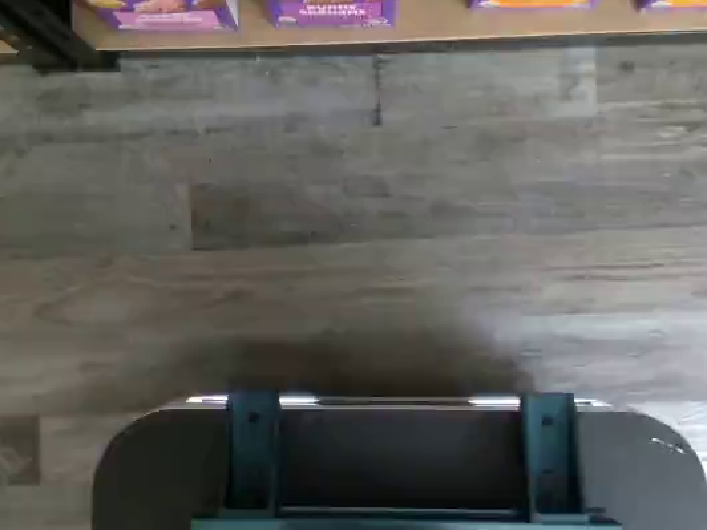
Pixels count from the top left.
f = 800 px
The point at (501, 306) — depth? I'd estimate 38.7 inches.
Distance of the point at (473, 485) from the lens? 25.2 inches.
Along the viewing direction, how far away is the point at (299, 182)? 39.0 inches, roughly.
